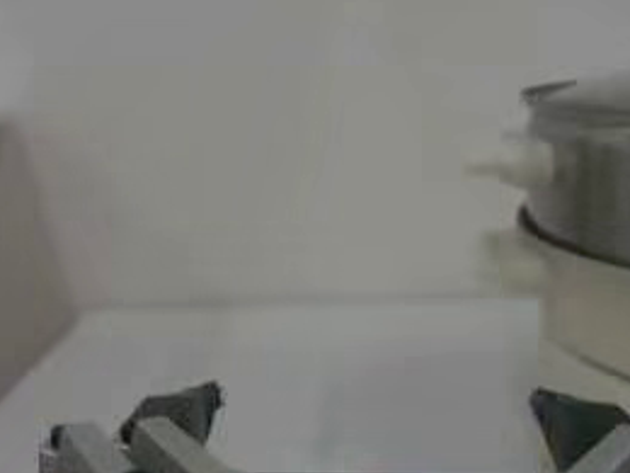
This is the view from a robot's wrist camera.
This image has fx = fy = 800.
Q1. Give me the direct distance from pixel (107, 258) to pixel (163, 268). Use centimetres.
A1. 5.5 cm

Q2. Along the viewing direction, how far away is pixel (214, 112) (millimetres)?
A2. 744 mm

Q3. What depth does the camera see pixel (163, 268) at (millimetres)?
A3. 784 mm

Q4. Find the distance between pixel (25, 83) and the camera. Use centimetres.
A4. 74.9 cm

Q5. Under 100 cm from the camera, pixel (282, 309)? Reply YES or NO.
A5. YES

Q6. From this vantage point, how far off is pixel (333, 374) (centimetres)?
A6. 61.8 cm

